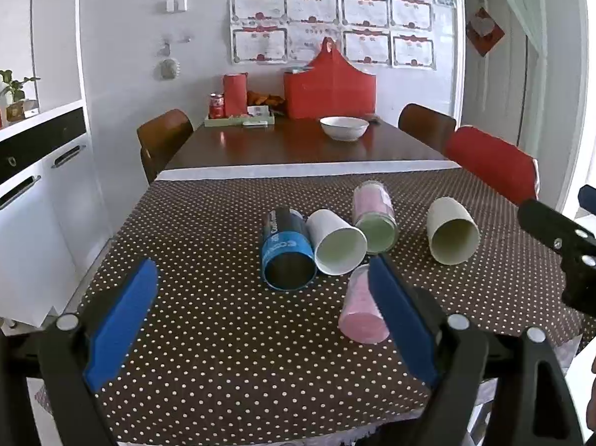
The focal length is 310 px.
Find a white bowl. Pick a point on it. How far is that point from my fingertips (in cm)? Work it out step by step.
Where the fingertips would meet: pixel (260, 257), depth ≈ 13.1 cm
White bowl: pixel (342, 128), depth ≈ 97.2 cm
Ahead = object depth − fingertip depth = 97.2 − 13.1 = 84.1 cm
Right of the fingertips ≈ 26.8 cm
Down from the fingertips ≈ -19.6 cm
Total distance = √(ahead² + right² + down²) = √(84.1² + 26.8² + (-19.6)²) = 90.4 cm
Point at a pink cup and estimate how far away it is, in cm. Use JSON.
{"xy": [362, 323], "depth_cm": 27.1}
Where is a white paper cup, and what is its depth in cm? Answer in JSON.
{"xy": [453, 235], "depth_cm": 40.9}
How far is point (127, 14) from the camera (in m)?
1.321
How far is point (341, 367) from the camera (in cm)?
25.8
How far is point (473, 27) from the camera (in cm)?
193.0
